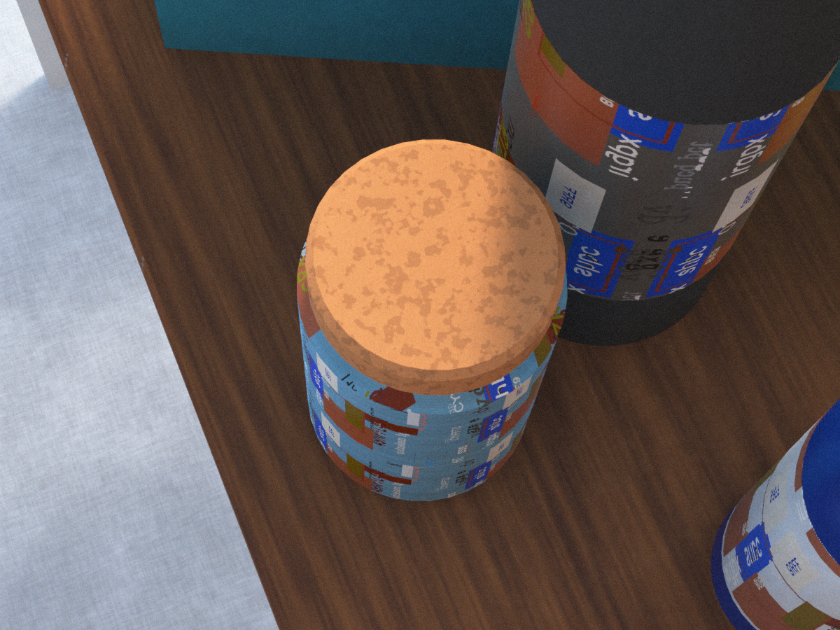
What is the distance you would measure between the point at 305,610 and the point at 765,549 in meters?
0.14

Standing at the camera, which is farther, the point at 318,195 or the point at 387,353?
the point at 318,195

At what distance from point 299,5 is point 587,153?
0.488 ft

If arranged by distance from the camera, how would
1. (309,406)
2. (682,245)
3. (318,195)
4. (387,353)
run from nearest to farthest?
(387,353) → (682,245) → (309,406) → (318,195)

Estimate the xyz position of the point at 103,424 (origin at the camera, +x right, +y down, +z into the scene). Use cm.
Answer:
(-28.3, 9.8, 141.0)

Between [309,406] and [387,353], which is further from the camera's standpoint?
[309,406]

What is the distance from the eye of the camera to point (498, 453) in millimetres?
439

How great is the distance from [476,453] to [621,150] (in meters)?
0.10

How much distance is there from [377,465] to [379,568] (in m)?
0.04

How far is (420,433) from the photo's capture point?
1.289 ft

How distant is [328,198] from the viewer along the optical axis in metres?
0.37

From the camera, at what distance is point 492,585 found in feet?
1.51

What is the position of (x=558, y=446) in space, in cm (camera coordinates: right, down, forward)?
(4.2, 4.0, 47.5)

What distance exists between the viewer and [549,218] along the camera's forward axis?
37.4 cm

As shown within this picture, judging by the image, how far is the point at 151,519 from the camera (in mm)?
1382

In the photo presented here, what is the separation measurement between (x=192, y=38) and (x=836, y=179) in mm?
214

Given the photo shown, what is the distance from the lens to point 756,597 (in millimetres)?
425

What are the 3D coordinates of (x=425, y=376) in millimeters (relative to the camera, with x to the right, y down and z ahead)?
(1, 14, 360)

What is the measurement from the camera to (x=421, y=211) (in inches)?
14.69

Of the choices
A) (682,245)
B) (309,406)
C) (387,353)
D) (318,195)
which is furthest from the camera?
(318,195)

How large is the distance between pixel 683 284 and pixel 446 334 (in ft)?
0.36

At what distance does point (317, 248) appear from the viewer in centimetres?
36.9

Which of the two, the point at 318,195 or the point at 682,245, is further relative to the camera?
the point at 318,195
